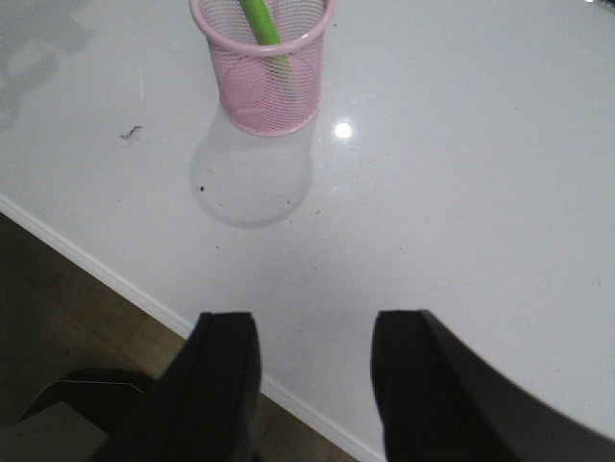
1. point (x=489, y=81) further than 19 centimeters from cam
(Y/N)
Y
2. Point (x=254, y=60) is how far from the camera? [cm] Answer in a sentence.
Point (x=254, y=60) sits 29.0 centimeters from the camera.
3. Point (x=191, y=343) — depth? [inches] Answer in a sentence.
The z-distance from the camera to point (x=191, y=343) is 3.9 inches.
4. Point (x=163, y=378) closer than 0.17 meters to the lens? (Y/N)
Y
